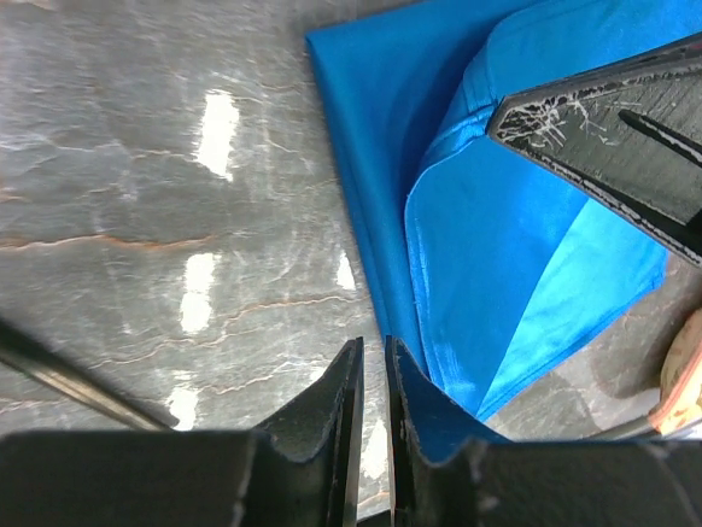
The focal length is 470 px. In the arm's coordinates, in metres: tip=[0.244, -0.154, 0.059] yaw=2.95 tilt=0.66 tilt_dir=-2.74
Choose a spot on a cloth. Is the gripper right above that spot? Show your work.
Cloth: at (496, 265)
Spot straight below the gripper: (302, 282)
Gap right in the picture ≈ 0.101 m
Gap up in the picture ≈ -0.019 m (measured parallel to the ground, though from here the point appears above the landing spot)
Picture right, in the arm's axes = (cos(yaw), sin(yaw)) = (cos(2.95), sin(2.95)) = (-0.982, 0.190)
Picture up, in the arm's axes = (-sin(yaw), cos(yaw)) = (-0.190, -0.982)
Move = gap right · picture right + gap up · picture up = 0.101 · (-0.982, 0.190) + (-0.019) · (-0.190, -0.982) = (-0.096, 0.038) m
Goal = tip + move = (0.244, -0.154) + (-0.096, 0.038) = (0.148, -0.116) m
Length of the move = √((-0.096)² + 0.038²) = 0.103 m
Lined up (within 0.02 m)? 0.103 ≥ 0.02, so no
